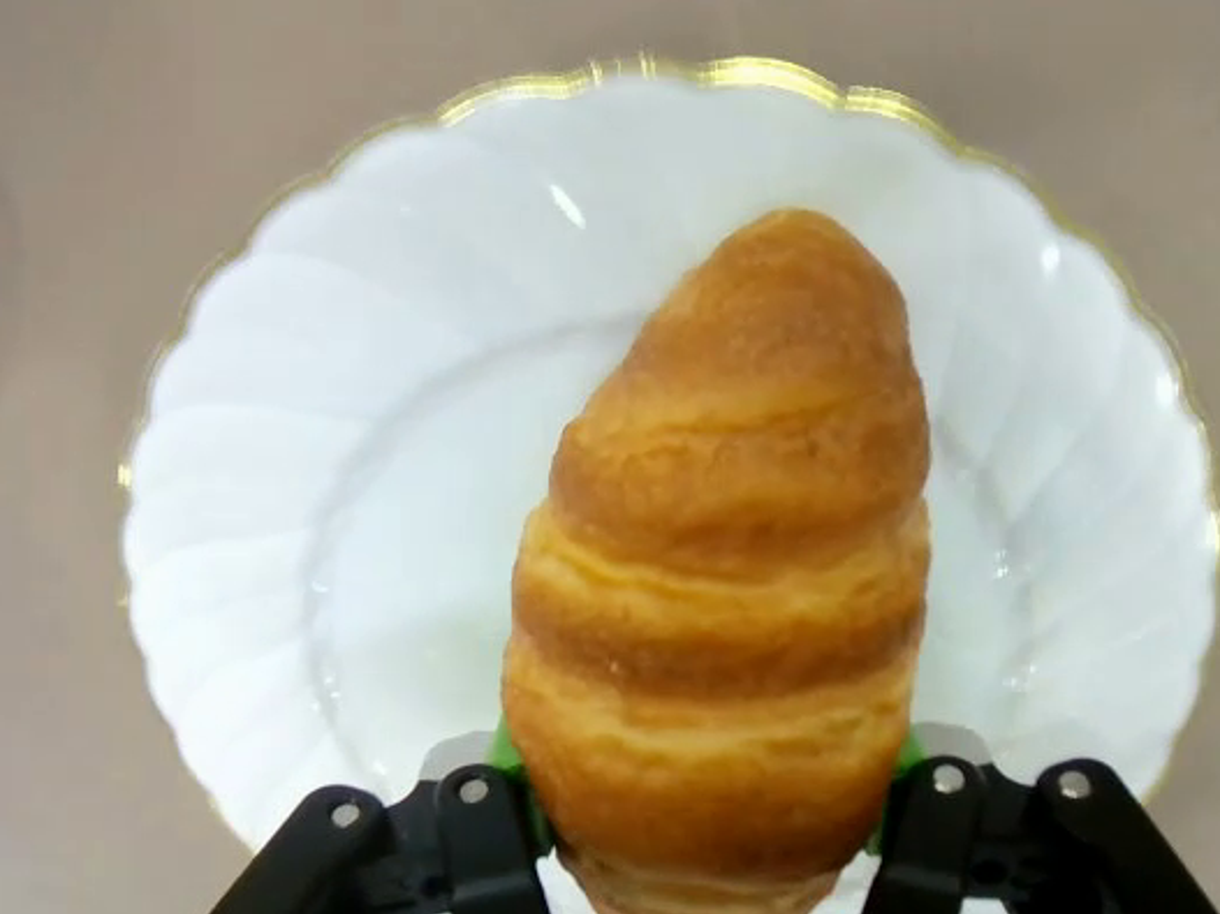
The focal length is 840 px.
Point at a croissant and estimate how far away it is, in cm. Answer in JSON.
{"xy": [730, 572], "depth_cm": 9.7}
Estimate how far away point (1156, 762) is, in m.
0.15
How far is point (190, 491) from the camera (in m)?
0.14
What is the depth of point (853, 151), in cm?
11.3
